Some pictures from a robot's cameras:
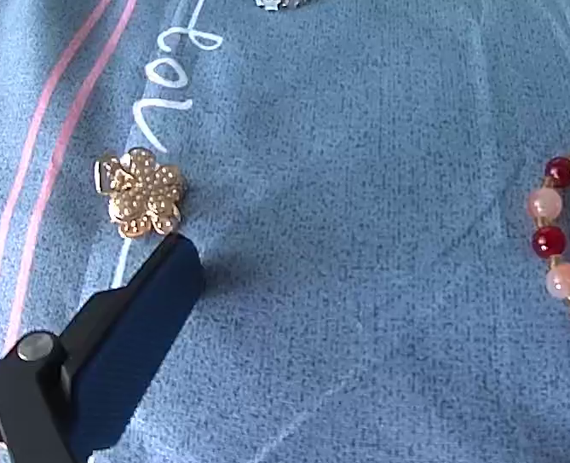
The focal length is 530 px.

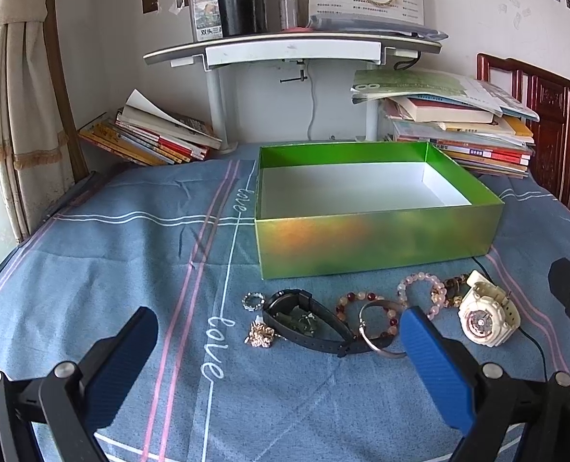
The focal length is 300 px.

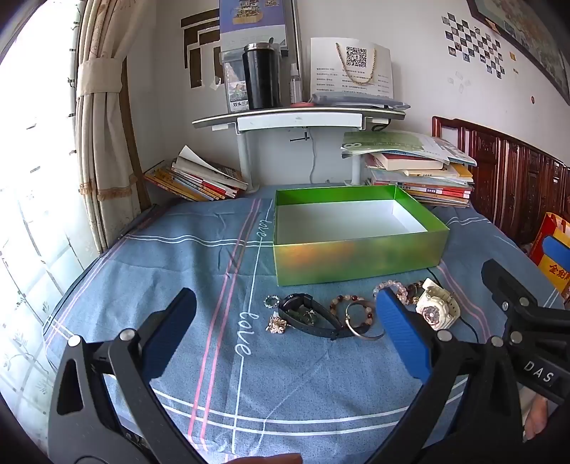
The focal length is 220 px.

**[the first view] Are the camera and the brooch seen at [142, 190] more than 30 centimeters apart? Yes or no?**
No

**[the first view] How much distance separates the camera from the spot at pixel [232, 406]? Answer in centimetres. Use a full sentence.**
The z-distance from the camera to the spot at pixel [232, 406] is 11.4 centimeters.

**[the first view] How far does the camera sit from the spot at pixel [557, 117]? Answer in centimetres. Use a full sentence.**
The spot at pixel [557, 117] appears at a camera distance of 12.5 centimeters.

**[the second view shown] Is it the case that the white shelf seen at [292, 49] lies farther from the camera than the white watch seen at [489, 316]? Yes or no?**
Yes

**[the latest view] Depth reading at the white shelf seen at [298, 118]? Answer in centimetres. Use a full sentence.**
From the look of it, the white shelf seen at [298, 118] is 38.1 centimeters from the camera.

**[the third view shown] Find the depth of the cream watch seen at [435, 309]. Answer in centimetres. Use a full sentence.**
The camera is separated from the cream watch seen at [435, 309] by 20.2 centimeters.

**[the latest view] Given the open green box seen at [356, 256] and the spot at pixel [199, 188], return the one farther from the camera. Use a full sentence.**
For the open green box seen at [356, 256] versus the spot at pixel [199, 188], the deeper object is the spot at pixel [199, 188].

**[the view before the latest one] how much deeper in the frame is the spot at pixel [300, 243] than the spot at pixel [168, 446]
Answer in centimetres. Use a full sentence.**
With the spot at pixel [168, 446] set to zero depth, the spot at pixel [300, 243] sits at 11.7 centimeters.

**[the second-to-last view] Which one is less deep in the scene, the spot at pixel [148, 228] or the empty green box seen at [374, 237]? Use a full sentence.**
Between the spot at pixel [148, 228] and the empty green box seen at [374, 237], the one that comes first in depth is the empty green box seen at [374, 237].

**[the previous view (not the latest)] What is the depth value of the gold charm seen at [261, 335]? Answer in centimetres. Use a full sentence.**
The camera sees the gold charm seen at [261, 335] at a depth of 23.7 centimeters.

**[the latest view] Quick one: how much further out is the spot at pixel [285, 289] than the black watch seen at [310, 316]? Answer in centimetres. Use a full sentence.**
Measured from the camera, the spot at pixel [285, 289] sits behind the black watch seen at [310, 316] by 5.5 centimeters.

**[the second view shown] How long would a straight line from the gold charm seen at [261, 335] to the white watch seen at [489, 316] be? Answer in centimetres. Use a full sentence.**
The white watch seen at [489, 316] lies at a distance from the gold charm seen at [261, 335] of about 19.6 centimeters.

